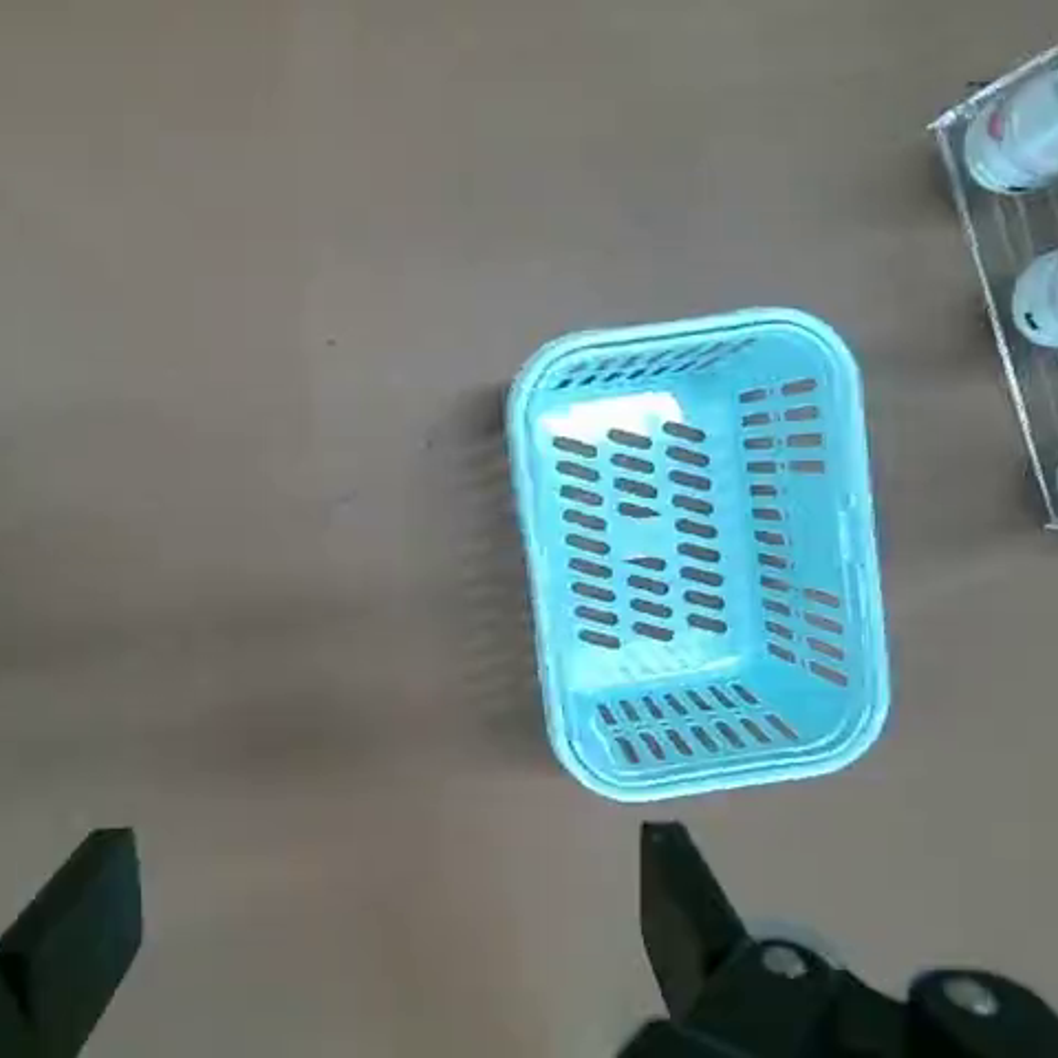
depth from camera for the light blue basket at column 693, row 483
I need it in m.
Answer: approximately 0.634 m
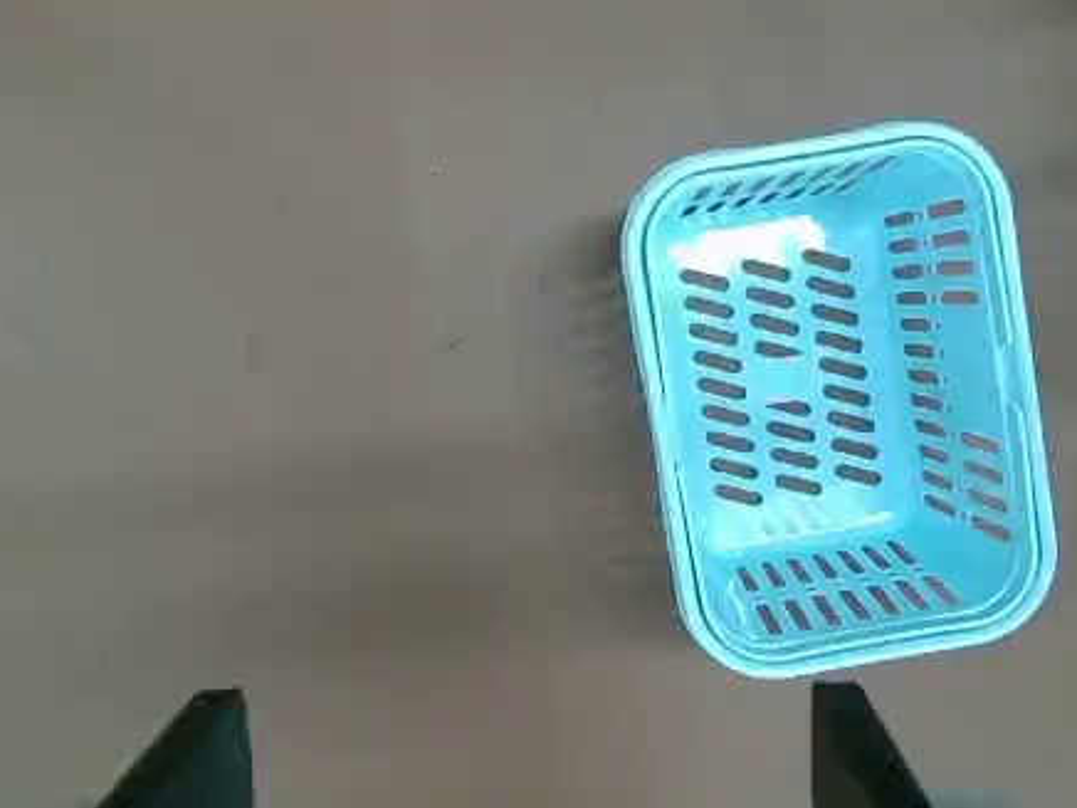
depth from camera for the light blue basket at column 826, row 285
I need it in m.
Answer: approximately 0.634 m
